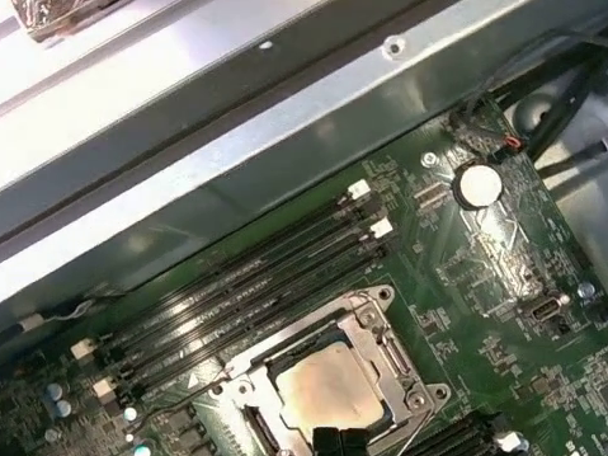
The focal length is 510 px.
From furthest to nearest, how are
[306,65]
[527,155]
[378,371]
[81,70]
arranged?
[81,70] → [527,155] → [378,371] → [306,65]

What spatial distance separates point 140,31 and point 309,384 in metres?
0.21

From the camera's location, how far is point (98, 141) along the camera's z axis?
9.9cm

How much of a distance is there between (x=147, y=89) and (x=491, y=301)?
0.21 meters

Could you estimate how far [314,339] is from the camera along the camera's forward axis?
0.787 ft

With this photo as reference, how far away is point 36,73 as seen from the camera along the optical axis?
0.28m

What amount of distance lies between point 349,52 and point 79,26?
234 mm

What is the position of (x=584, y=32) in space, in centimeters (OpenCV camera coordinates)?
(13.5, -9.4, 24.5)

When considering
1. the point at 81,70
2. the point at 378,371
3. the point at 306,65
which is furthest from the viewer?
the point at 81,70

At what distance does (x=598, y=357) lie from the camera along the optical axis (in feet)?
0.80

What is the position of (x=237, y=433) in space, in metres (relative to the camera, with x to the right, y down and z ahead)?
(-0.032, 0.100, 0.240)

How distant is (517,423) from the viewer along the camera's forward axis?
0.24 m

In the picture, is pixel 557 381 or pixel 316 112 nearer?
pixel 316 112

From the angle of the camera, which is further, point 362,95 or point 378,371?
point 378,371

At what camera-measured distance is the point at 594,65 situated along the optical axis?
25.6cm

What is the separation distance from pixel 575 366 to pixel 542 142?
113 mm

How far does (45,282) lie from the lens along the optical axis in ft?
0.34

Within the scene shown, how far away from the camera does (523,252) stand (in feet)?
0.81

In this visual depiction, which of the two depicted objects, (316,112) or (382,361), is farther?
(382,361)

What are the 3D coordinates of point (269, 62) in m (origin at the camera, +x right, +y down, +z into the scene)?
(-0.007, -0.032, 0.100)

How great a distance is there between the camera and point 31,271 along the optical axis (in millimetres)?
99

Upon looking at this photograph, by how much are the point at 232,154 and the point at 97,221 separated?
0.03 metres
